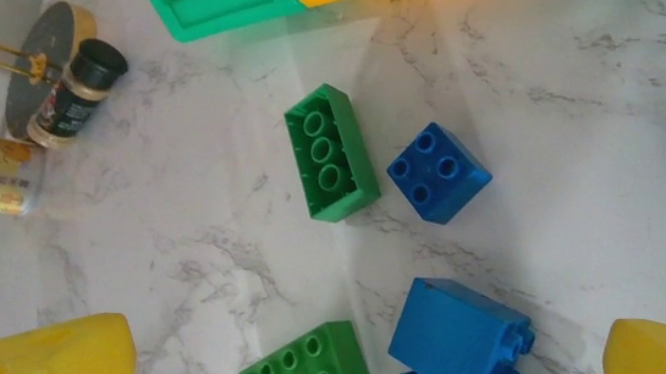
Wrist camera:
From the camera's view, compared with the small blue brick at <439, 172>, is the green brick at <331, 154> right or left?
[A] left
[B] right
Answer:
[A]
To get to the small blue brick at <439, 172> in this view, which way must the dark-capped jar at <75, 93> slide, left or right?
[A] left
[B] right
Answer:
[B]
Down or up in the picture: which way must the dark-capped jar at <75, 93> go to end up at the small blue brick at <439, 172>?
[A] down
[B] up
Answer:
[A]
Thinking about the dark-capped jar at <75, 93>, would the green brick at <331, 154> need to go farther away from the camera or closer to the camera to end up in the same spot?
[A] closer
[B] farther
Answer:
[B]
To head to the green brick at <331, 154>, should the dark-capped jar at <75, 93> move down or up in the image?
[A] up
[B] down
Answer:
[B]
